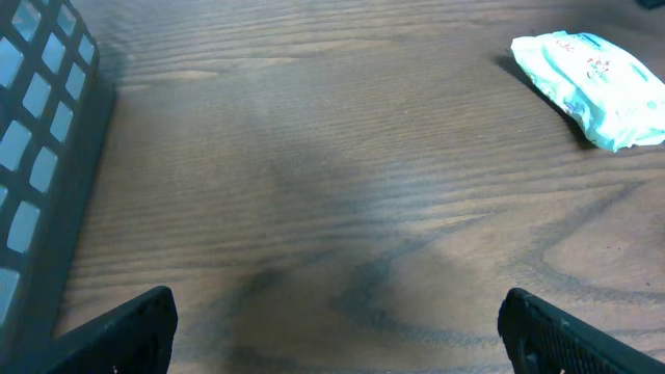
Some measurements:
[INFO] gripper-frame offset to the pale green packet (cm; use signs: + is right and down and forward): [18.2, -3.8, 17.5]
